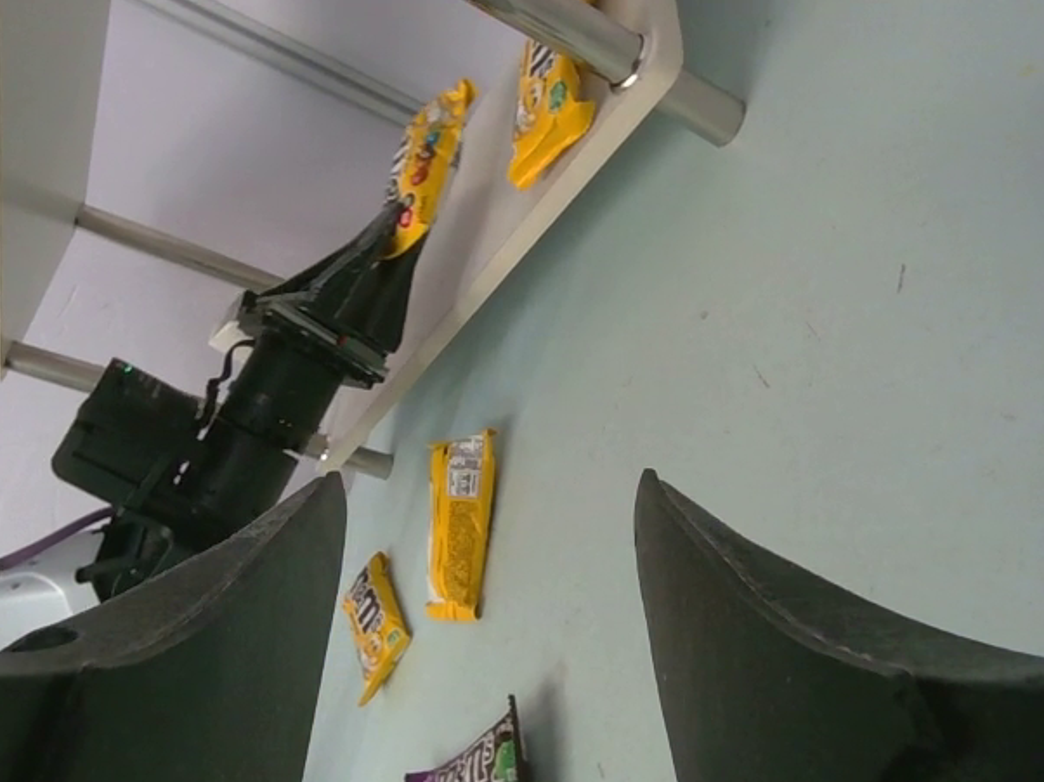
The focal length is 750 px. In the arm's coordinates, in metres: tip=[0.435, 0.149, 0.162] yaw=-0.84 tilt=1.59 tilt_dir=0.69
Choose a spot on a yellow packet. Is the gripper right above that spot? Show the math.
Yellow packet: at (460, 467)
Where the gripper would land: (961, 646)
Gap right in the image ~ -0.248 m
Gap up in the image ~ 0.212 m
Image right, in the arm's axes = (cos(yaw), sin(yaw)) = (cos(-0.84), sin(-0.84)) = (0.667, -0.745)
Image up, in the arm's axes = (-sin(yaw), cos(yaw)) = (0.745, 0.667)
Move = gap right * image right + gap up * image up = -0.248 * (0.667, -0.745) + 0.212 * (0.745, 0.667) = (-0.007, 0.326) m
New position = tip + move = (0.435, 0.149) + (-0.007, 0.326) = (0.428, 0.475) m
Length of the move = sqrt((-0.007)**2 + 0.326**2) = 0.326 m
Lined up (within 0.02 m)? 0.326 >= 0.02, so no
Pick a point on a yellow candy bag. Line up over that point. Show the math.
Yellow candy bag: at (425, 158)
Where the gripper would land: (961, 646)
Gap right in the image ~ -0.117 m
Gap up in the image ~ 0.319 m
Image right, in the arm's axes = (cos(yaw), sin(yaw)) = (cos(-0.84), sin(-0.84)) = (0.667, -0.745)
Image up, in the arm's axes = (-sin(yaw), cos(yaw)) = (0.745, 0.667)
Move = gap right * image right + gap up * image up = -0.117 * (0.667, -0.745) + 0.319 * (0.745, 0.667) = (0.160, 0.300) m
New position = tip + move = (0.435, 0.149) + (0.160, 0.300) = (0.595, 0.449) m
Length of the move = sqrt(0.160**2 + 0.300**2) = 0.340 m
Lined up already (within 0.02 m)? 0.340 >= 0.02, so no
